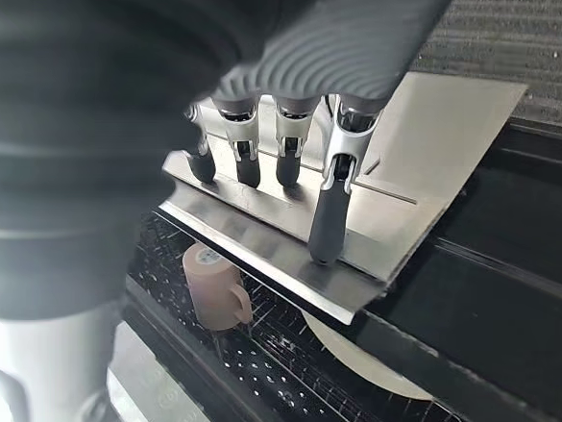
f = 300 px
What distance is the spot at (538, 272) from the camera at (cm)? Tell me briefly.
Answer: Looking through the camera, the spot at (538, 272) is about 11.5 centimeters away.
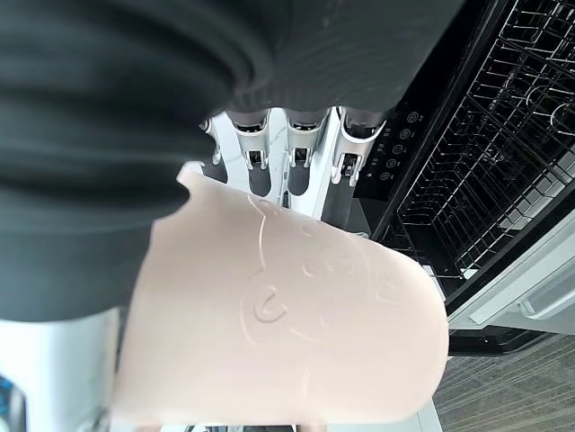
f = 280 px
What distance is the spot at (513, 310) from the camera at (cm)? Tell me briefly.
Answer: Looking through the camera, the spot at (513, 310) is about 38.1 centimeters away.
